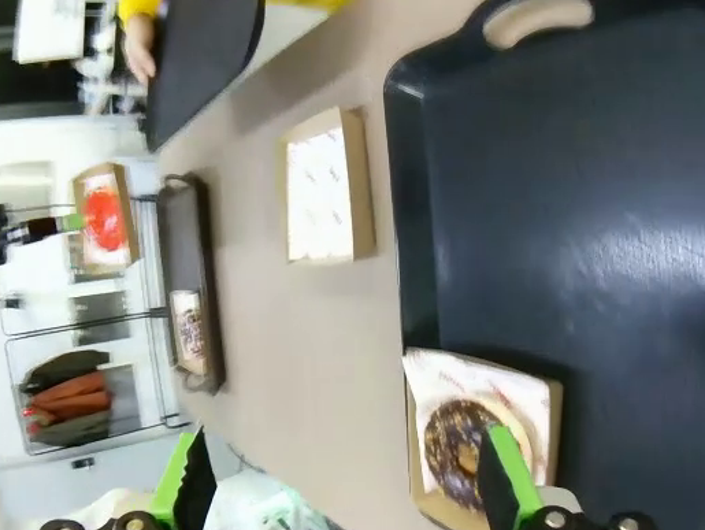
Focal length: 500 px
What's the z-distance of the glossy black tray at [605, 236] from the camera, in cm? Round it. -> 28 cm
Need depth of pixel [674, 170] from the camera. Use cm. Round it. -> 24 cm
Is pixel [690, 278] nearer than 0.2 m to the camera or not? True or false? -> False
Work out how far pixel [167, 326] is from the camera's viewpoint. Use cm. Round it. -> 102 cm
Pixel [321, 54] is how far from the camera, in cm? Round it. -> 51 cm
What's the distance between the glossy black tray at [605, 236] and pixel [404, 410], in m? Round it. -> 0.26 m
